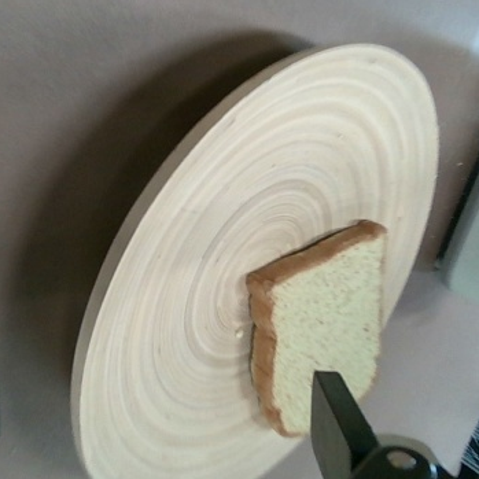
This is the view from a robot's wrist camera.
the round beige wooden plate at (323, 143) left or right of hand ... right
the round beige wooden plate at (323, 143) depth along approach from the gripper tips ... 152 millimetres
